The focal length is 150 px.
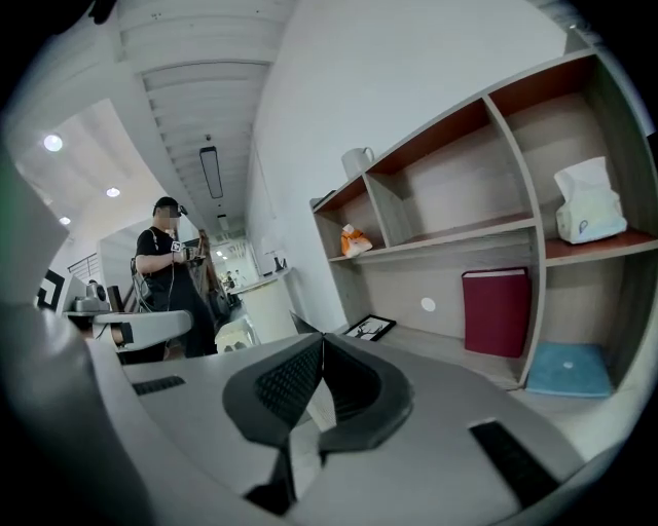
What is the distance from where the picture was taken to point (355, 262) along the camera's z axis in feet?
2.279

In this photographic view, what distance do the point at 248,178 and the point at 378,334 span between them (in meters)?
2.874

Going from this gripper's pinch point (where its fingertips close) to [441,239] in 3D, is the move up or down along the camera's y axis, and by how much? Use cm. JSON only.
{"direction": "up", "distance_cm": 9.3}

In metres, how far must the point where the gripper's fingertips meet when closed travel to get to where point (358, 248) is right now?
0.383

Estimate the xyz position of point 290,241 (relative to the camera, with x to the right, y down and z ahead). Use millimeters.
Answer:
(-329, -161, 1363)

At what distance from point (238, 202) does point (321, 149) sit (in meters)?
3.430

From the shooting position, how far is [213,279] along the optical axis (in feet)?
11.048

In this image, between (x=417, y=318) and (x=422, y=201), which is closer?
(x=422, y=201)

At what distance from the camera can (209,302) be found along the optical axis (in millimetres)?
2676

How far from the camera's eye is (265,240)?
1422 mm

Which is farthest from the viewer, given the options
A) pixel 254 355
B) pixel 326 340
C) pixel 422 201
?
pixel 422 201

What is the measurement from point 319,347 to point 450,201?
43.8 cm

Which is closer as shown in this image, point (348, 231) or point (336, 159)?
point (348, 231)

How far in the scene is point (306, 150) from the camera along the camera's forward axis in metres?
0.744

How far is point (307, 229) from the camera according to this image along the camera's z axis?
100.6cm

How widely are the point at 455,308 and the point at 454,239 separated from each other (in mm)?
267

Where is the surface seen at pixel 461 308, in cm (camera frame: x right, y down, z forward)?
(39.0, 14.3, 35.9)

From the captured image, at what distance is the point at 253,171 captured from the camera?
1.876m

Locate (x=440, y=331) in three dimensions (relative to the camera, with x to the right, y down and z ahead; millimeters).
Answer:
(382, 241, 429)

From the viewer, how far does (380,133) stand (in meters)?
0.394

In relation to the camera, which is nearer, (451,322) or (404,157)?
(404,157)

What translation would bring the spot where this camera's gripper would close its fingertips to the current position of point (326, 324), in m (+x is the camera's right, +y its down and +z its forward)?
(0.000, 0.485, 1.135)

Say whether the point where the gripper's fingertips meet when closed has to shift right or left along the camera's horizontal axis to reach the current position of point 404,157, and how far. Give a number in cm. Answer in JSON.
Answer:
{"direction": "right", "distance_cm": 19.8}

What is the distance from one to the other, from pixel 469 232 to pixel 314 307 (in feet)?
4.267

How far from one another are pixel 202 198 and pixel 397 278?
361.9 cm

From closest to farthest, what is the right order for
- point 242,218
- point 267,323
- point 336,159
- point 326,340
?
point 326,340 < point 336,159 < point 267,323 < point 242,218

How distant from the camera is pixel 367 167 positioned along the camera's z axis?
350 millimetres
